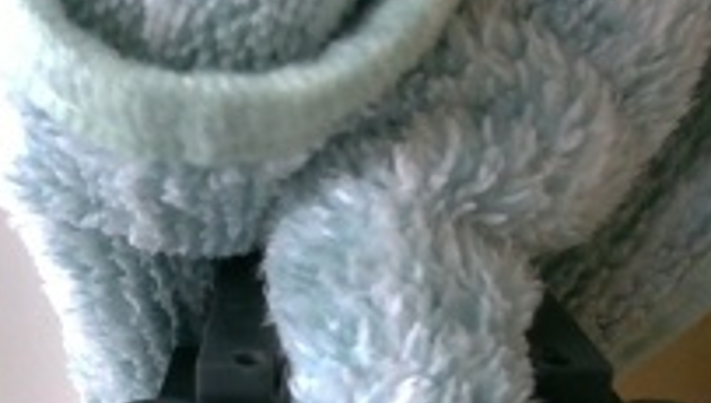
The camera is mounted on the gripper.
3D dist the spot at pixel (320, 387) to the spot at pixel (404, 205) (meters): 0.018
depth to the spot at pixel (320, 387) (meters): 0.068
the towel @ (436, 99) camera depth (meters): 0.075
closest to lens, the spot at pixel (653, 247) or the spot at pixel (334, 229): spot at pixel (334, 229)
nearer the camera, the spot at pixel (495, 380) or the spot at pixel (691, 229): spot at pixel (495, 380)
